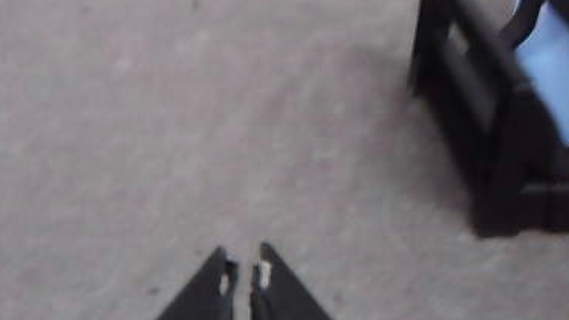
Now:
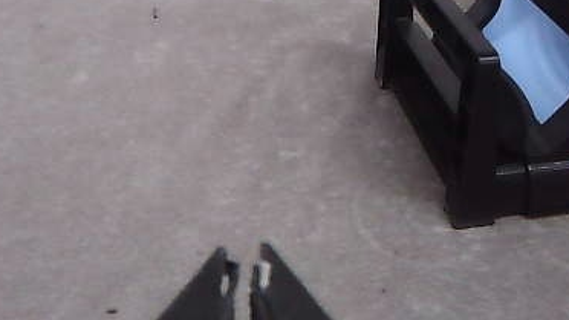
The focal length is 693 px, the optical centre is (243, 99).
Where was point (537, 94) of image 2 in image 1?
[566, 115]
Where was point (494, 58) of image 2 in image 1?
[532, 84]
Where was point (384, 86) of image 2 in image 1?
[417, 93]
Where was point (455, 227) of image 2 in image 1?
[479, 236]
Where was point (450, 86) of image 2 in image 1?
[482, 102]
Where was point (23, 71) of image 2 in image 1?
[70, 53]
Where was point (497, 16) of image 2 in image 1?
[532, 35]
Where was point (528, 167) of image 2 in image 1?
[552, 186]
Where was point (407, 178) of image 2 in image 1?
[435, 186]
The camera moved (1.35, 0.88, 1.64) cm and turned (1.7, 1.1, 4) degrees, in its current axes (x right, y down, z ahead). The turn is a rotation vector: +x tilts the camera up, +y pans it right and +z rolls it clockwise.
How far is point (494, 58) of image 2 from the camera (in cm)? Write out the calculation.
Match in image 1: (532, 84)
Lens distortion: small
With the camera's turn undone = (532, 84) rotated by (-1.7, -1.1, -4) degrees = (515, 85)
Shift in y = 85 - 58 = 27 px
Pixels from centre = 85 - 99 = -14 px
Depth = (focal length * move down - pixels from centre * move ahead) / shift = (693 * 0.88 - (-14) * 1.64) / 27 = (609.84 - (-22.96)) / 27 = 632.8 / 27 = 23.4 cm
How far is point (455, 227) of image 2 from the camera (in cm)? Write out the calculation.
Match in image 1: (479, 236)
Lens distortion: small
With the camera's turn undone = (479, 236) rotated by (-1.7, -1.1, -4) degrees = (475, 240)
Shift in x = 475 - 455 = 20 px
Pixels from centre = 475 - 243 = 232 px
Depth = (focal length * move right - pixels from centre * move ahead) / shift = (693 * 1.35 - 232 * 1.64) / 20 = (935.55 - 380.48) / 20 = 555.07 / 20 = 27.8 cm
